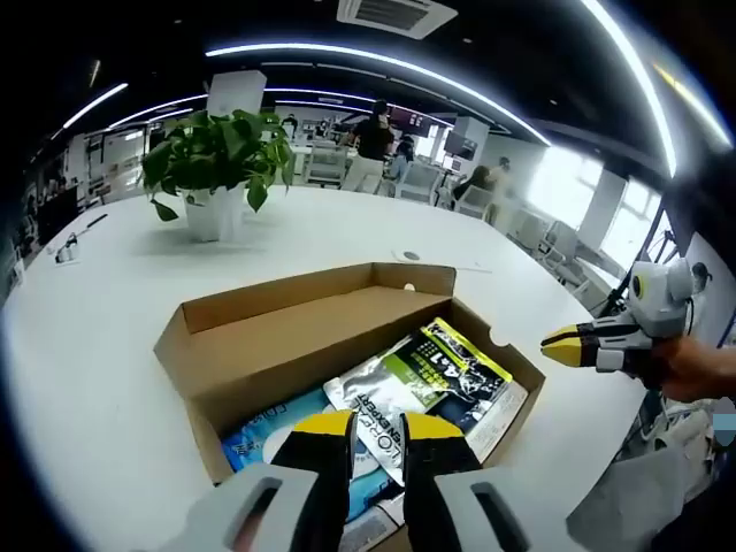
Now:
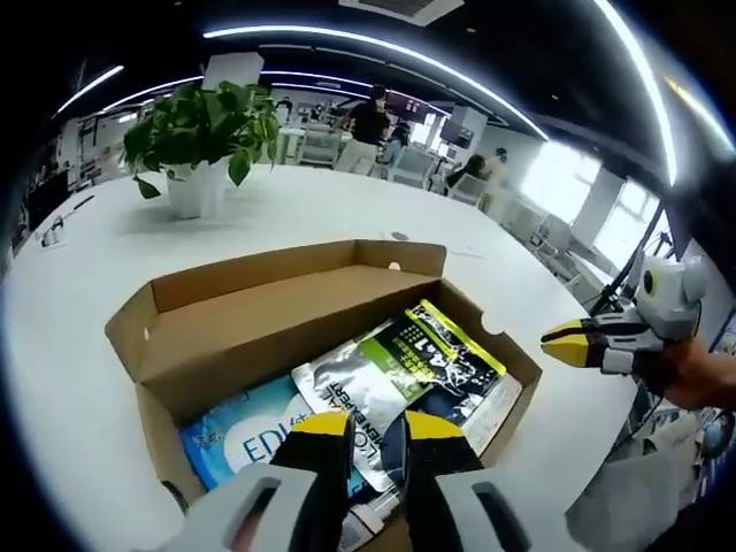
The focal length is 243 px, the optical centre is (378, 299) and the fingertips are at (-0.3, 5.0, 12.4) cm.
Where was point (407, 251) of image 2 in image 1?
[420, 273]
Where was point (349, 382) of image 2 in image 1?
[374, 393]
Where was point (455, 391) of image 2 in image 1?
[467, 398]
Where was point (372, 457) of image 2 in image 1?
[396, 457]
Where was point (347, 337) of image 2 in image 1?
[371, 353]
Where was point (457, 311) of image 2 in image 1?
[467, 326]
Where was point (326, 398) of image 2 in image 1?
[354, 407]
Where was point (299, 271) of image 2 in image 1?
[321, 294]
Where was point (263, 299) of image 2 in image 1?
[292, 321]
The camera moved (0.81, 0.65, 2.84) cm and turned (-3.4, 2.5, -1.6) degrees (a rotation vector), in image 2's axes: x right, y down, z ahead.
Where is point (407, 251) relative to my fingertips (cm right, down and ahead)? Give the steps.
Same point in image 1: (420, 273)
Lens distortion: small
Corrected for the turn = (420, 273) rotated by (3.4, -2.5, 1.6) degrees = (410, 260)
Shift in y = 260 - 251 = 9 px, too small to triangulate
Depth by eye: about 30.0 cm
Right of the camera = (x - centre x) * depth / focal length = (407 - 378) * 30.0 / 243 = 3.6 cm
Down from the camera = (y - centre y) * depth / focal length = (251 - 299) * 30.0 / 243 = -5.9 cm
From the fingertips = (right, down, depth) - fingertips = (3.6, -5.9, 30.0) - (-0.3, 5.0, 12.4) = (3.9, -10.9, 17.6) cm
Between the fingers? no
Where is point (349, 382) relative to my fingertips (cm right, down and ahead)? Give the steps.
Same point in image 1: (374, 393)
Lens distortion: too large to triangulate
Depth by eye: about 18.4 cm
Right of the camera: about -2.4 cm
Down from the camera: about 6.6 cm
From the fingertips = (right, down, depth) - fingertips = (-2.4, 6.6, 18.4) - (-0.3, 5.0, 12.4) = (-2.1, 1.6, 6.0) cm
Between the fingers? no
